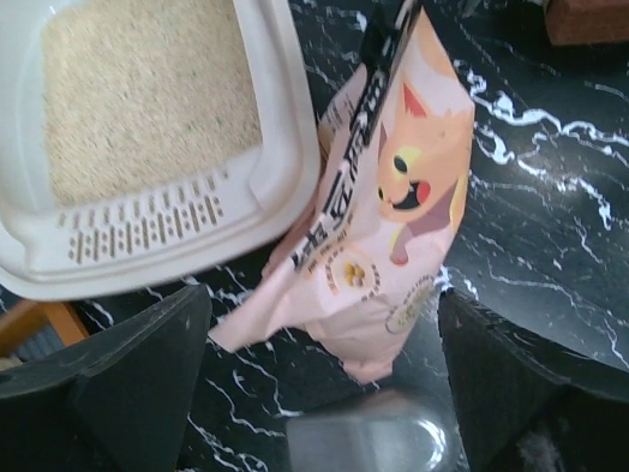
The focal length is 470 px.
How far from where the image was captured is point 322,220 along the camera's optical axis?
24.7 centimetres

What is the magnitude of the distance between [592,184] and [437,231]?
0.562ft

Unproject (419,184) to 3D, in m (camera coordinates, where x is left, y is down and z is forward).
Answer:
(-0.073, -0.036, 0.323)

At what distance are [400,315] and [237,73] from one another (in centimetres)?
28.6

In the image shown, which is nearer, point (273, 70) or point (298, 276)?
point (298, 276)

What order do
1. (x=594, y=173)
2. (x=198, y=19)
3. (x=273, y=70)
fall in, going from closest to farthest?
(x=273, y=70) < (x=594, y=173) < (x=198, y=19)

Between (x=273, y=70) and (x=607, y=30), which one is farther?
(x=607, y=30)

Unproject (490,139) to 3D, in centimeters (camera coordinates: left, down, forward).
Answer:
(-16.0, -8.7, 42.1)

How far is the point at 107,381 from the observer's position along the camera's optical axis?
0.272ft

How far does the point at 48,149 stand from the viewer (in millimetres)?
461

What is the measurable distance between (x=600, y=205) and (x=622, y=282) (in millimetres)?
67

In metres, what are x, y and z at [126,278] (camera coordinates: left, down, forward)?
(0.138, 0.031, 0.347)

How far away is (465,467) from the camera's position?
0.364 m

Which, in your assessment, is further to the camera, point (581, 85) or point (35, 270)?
point (581, 85)

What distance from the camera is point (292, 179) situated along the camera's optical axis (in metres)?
0.339

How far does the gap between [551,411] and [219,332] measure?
0.183 m

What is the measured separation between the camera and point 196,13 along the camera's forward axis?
1.571ft

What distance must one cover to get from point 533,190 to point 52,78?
0.484 meters

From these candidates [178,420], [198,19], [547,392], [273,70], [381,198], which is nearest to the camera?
[547,392]

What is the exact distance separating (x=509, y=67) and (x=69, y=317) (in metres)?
0.460

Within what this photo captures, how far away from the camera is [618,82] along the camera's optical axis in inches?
16.39

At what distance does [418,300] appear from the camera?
0.332m

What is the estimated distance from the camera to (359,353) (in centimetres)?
35.6
